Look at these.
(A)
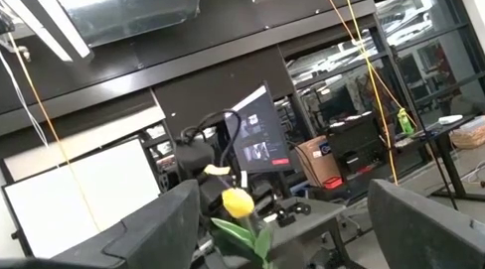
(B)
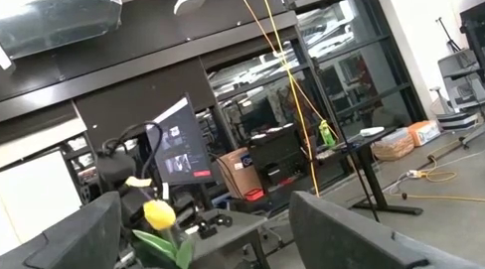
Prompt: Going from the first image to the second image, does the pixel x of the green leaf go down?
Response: Yes.

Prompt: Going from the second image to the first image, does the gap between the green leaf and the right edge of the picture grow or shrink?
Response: Shrink.

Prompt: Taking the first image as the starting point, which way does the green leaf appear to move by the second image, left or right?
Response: Left.

